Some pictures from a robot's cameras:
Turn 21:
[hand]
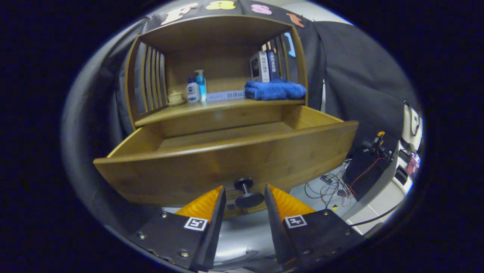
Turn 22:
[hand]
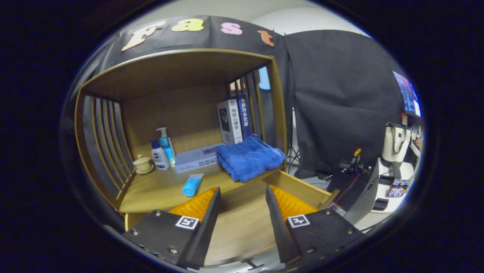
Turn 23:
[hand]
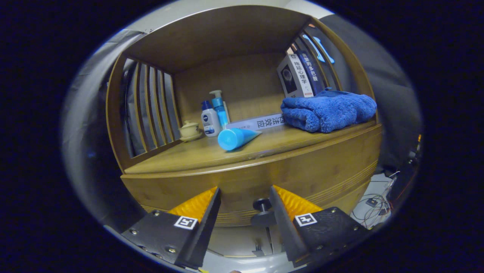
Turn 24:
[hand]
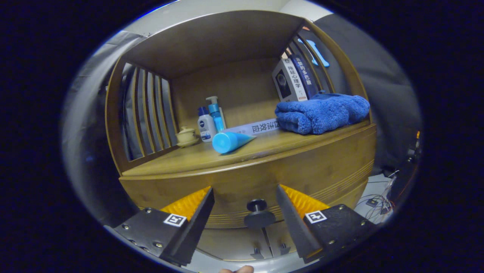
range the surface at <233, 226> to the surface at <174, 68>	59 cm
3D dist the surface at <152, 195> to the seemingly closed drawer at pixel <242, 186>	15 cm
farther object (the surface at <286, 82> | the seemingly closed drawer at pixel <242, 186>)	the surface at <286, 82>
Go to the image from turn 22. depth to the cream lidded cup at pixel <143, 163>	35 cm
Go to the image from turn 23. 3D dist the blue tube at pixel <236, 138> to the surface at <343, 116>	16 cm
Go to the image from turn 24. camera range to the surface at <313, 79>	29 cm
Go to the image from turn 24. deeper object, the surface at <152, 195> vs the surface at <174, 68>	the surface at <174, 68>
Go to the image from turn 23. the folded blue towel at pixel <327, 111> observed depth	14 cm
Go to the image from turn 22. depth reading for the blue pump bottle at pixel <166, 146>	41 cm
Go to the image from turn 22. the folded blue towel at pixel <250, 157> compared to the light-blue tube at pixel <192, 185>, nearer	the light-blue tube
